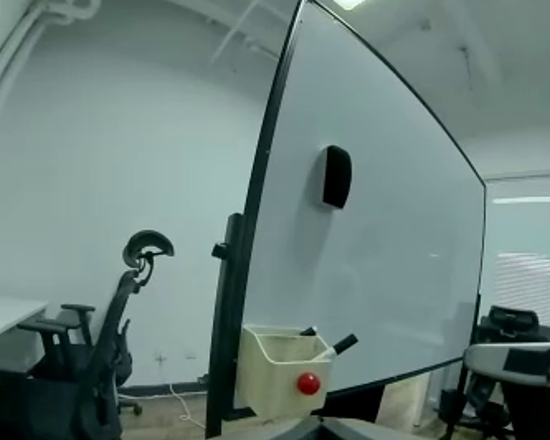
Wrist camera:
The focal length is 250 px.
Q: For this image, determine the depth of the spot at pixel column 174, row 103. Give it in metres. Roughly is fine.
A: 2.11 m
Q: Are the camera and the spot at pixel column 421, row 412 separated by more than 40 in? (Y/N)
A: Y
